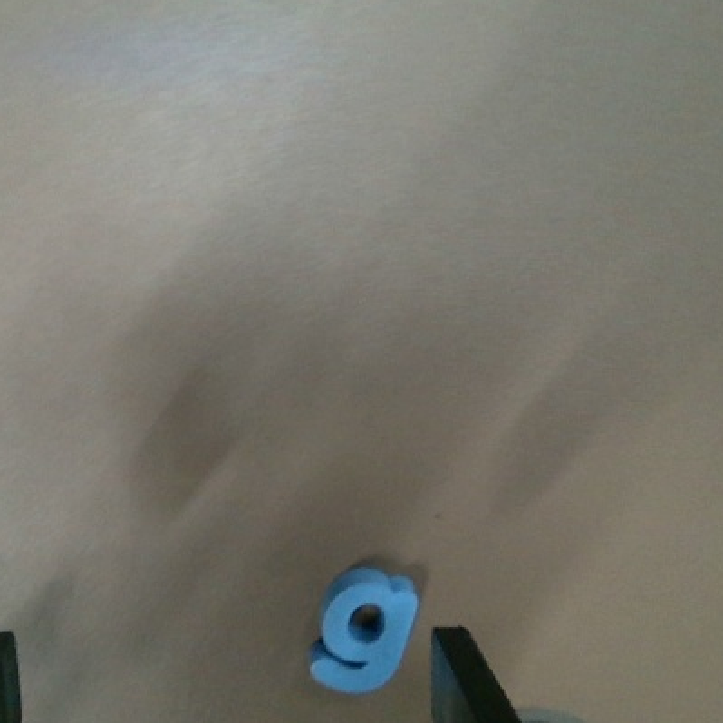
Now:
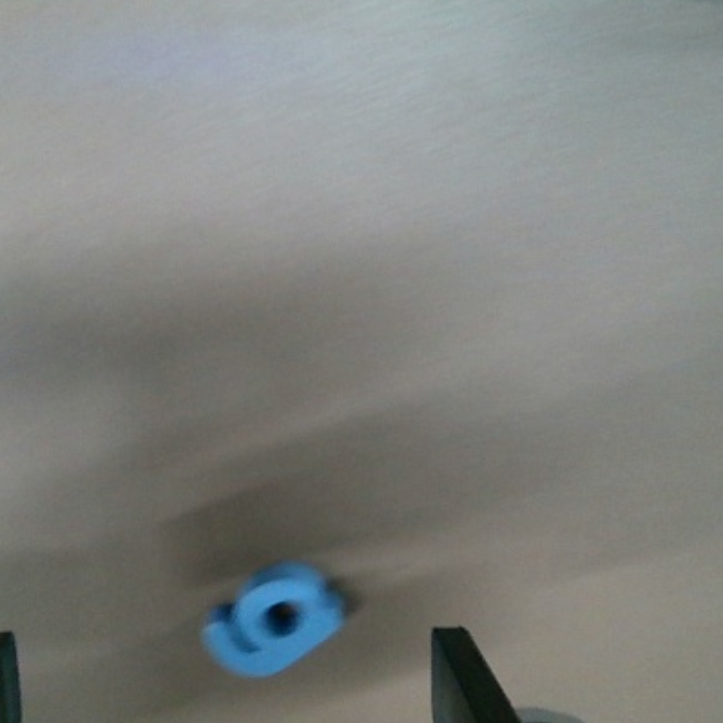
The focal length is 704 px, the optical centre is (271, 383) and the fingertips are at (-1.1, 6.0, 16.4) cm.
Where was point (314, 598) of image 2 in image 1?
[389, 596]
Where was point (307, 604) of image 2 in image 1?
[384, 603]
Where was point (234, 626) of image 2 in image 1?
[328, 637]
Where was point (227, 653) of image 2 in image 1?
[327, 668]
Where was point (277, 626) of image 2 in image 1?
[365, 632]
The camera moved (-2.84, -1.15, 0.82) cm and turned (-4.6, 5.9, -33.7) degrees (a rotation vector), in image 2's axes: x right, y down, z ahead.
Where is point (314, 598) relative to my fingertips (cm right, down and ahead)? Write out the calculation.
In image 1: (389, 596)
Lens distortion: small
Without the rotation = (389, 596) rotated by (4.6, -5.9, 33.7) degrees = (200, 546)
Parallax in x = 200 - 314 = -114 px
Pixels from centre = 200 - 271 = -71 px
Depth = (focal length × move right - pixels from centre × move ahead) / parallax = (704 × (-2.84) - (-71) × 0.82) / (-114) = (-1999.36 - (-58.22)) / (-114) = -1941.14 / (-114) = 17.0 cm
Right of the camera = (x - centre x) × depth / focal length = (314 - 271) × 17.0 / 704 = 1.0 cm
Down from the camera = (y - centre y) × depth / focal length = (598 - 383) × 17.0 / 704 = 5.2 cm
Offset = (right, down, depth) - fingertips = (1.0, 5.2, 17.0) - (-1.1, 6.0, 16.4) = (2.1, -0.8, 0.6) cm
If I closed now, would that point be between the fingertips? maybe
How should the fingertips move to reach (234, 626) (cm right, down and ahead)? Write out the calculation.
In image 1: (328, 637)
Lens distortion: small
Without the rotation = (328, 637) rotated by (4.6, -5.9, 33.7) degrees = (127, 548)
Parallax in x = 127 - 234 = -107 px
Pixels from centre = 127 - 271 = -144 px
Depth = (focal length × move right - pixels from centre × move ahead) / parallax = (704 × (-2.84) - (-144) × 0.82) / (-107) = (-1999.36 - (-118.08)) / (-107) = -1881.28 / (-107) = 17.6 cm
Right of the camera = (x - centre x) × depth / focal length = (234 - 271) × 17.6 / 704 = -0.9 cm
Down from the camera = (y - centre y) × depth / focal length = (626 - 383) × 17.6 / 704 = 6.1 cm
Offset = (right, down, depth) - fingertips = (-0.9, 6.1, 17.6) - (-1.1, 6.0, 16.4) = (0.2, 0.1, 1.2) cm
If I closed now, would that point be between the fingertips? maybe
